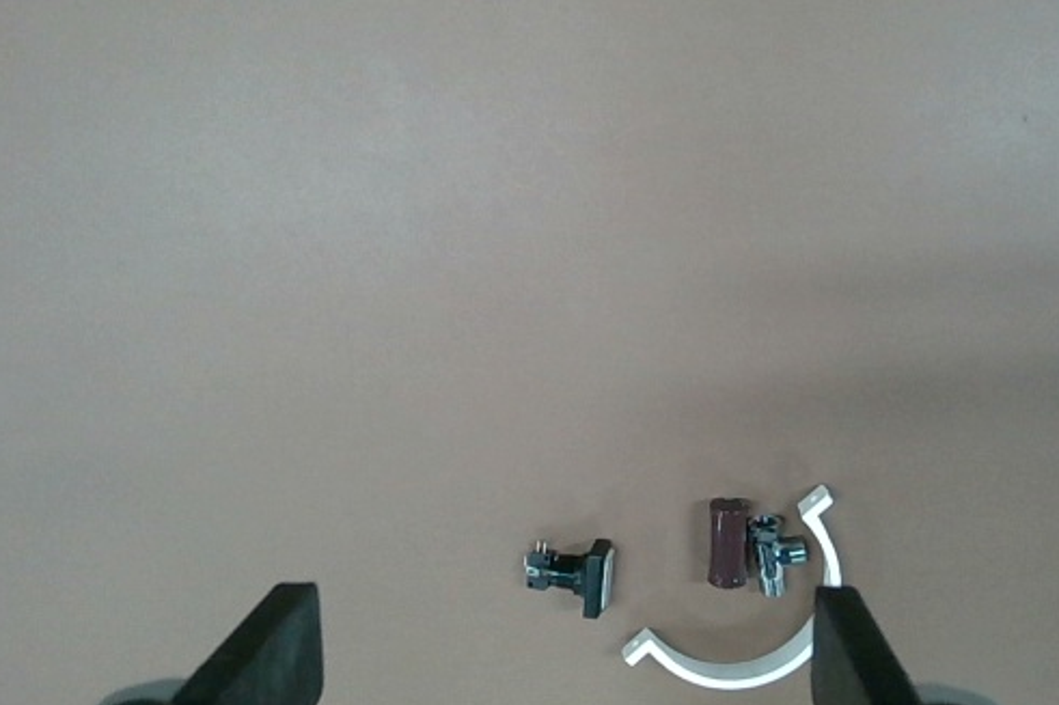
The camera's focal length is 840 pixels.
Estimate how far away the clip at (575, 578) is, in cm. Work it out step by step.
True size ~ 6.4 cm
Edges: (527, 578), (611, 578)
Size in the image = 611 - 527 = 84 px
Depth = focal length * true size / size in the image = 840 * 6.4 / 84 = 64.0 cm
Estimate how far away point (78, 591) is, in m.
0.648
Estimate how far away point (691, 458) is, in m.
0.632
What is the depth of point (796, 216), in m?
0.609
